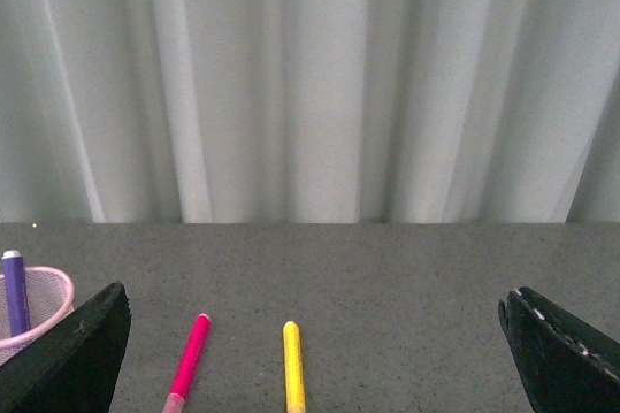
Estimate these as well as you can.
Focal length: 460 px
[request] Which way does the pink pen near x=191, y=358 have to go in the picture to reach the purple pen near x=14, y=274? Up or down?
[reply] up
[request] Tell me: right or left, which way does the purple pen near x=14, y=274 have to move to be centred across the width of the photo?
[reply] right
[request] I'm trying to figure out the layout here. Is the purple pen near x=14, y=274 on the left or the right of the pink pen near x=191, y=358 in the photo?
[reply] left
